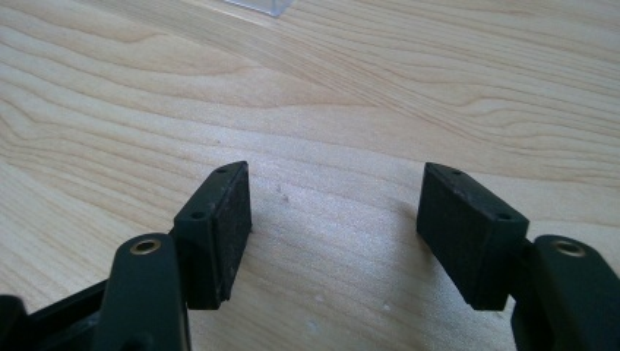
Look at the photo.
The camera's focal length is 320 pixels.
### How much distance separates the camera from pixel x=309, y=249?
Approx. 0.106 m.

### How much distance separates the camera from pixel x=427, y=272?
Approx. 0.103 m.

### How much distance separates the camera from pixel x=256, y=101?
Approx. 0.136 m.

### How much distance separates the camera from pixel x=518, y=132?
Approx. 0.131 m.

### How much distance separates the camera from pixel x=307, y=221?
Approx. 0.111 m.

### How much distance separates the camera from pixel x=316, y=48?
Approx. 0.152 m.

